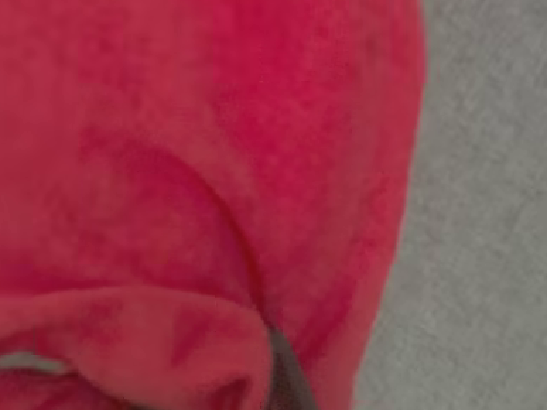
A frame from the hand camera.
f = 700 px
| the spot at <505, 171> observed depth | 16.7 centimeters. |
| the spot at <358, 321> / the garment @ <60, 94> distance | 6.9 centimeters. |
